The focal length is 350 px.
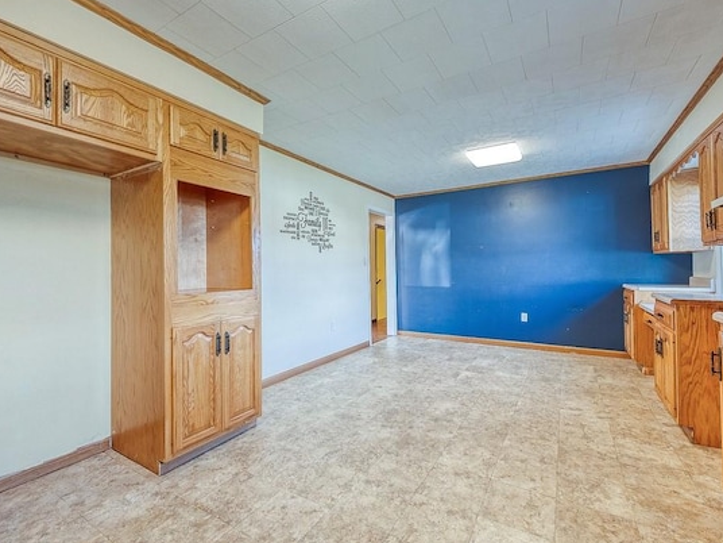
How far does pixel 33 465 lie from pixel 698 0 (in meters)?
4.21

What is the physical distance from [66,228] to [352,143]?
2434 mm

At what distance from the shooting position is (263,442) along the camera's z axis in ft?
7.95

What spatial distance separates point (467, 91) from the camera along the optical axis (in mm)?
2510

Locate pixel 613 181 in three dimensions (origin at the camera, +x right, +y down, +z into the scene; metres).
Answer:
(3.22, -1.15, 4.52)

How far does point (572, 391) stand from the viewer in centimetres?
331

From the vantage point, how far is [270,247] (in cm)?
364

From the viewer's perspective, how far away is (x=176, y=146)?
2.08 m

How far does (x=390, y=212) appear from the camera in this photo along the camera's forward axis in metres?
5.98

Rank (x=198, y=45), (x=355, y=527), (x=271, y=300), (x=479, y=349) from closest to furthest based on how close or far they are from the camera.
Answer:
(x=355, y=527)
(x=198, y=45)
(x=271, y=300)
(x=479, y=349)

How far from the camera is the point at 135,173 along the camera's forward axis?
216cm

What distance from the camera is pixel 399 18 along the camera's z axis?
1.78 metres

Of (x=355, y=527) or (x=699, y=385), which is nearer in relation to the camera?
(x=355, y=527)

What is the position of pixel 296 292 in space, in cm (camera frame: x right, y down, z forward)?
(-74, 23, 398)

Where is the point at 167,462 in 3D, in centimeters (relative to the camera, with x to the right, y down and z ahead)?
(-111, 109, 204)

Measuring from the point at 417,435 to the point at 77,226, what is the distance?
2.59 m

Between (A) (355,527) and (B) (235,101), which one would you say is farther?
(B) (235,101)

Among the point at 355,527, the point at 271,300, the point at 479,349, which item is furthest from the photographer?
the point at 479,349

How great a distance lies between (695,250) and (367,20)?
3.91m

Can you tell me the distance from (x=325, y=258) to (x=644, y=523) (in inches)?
141

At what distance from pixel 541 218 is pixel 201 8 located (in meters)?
4.64

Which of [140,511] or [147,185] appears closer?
[140,511]

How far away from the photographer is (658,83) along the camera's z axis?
8.00 ft
